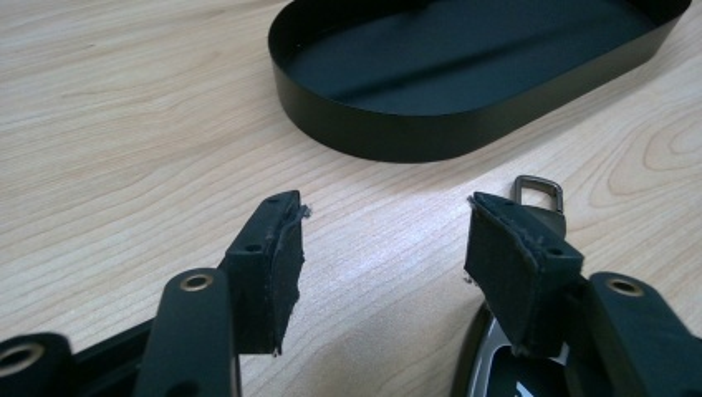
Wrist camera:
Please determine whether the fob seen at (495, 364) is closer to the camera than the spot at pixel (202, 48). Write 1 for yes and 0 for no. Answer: 1
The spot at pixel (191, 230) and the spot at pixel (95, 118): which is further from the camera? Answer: The spot at pixel (95, 118)
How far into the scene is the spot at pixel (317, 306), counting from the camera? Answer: 136 mm
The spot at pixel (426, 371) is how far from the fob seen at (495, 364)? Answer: 25 mm
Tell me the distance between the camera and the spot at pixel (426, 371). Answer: 122 mm
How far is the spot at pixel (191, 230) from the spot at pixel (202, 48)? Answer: 155 mm
